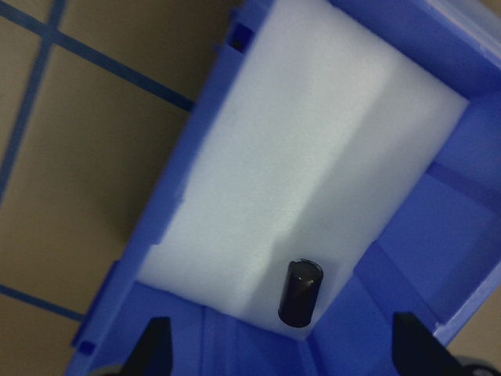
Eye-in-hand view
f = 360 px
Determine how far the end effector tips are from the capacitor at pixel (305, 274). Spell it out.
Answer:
nineteen centimetres
